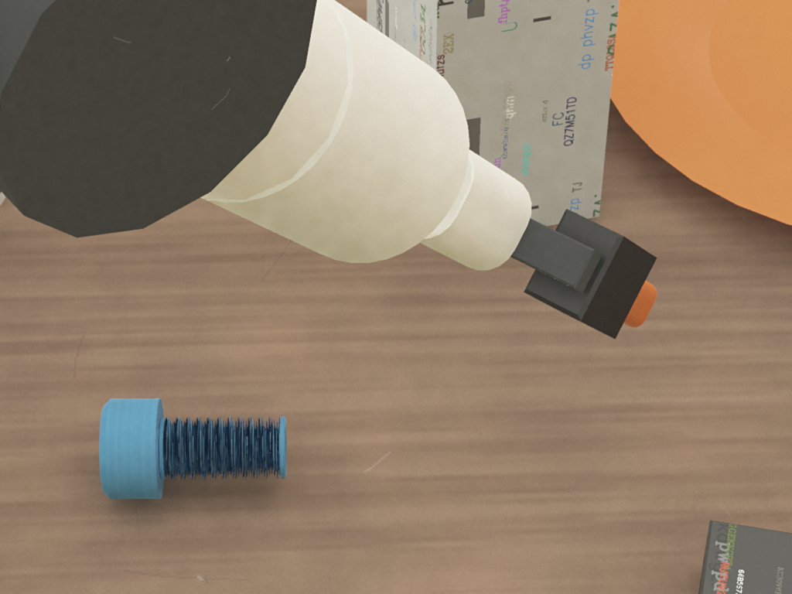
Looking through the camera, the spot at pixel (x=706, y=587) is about 67.1 cm away.
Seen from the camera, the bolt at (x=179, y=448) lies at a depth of 71.1 cm.
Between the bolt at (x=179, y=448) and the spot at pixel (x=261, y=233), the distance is 11.6 cm.
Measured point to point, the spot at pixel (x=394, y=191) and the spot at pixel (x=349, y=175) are 2.0 cm apart.
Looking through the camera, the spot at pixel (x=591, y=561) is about 71.0 cm away.
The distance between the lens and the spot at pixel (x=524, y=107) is 75.9 cm.
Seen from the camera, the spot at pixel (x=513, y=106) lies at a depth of 75.7 cm.
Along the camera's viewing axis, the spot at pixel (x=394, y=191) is 50.0 cm out.
